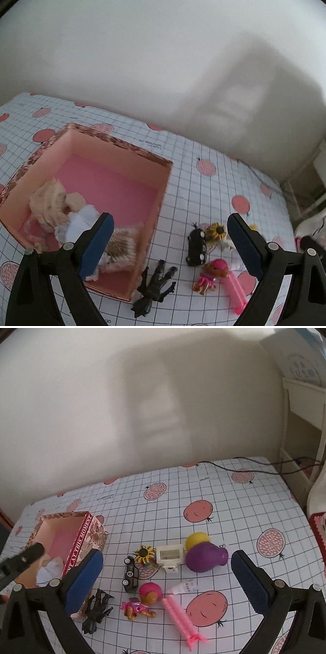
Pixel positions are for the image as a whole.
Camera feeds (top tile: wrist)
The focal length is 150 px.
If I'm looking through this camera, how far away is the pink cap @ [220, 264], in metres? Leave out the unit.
0.212
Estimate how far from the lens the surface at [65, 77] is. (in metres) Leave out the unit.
0.448
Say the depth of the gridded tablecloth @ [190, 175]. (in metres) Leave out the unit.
0.395
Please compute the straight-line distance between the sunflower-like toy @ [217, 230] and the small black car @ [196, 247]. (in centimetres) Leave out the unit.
4.9
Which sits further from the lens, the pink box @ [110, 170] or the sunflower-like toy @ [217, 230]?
pink box
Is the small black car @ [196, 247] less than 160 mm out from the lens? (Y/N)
N.
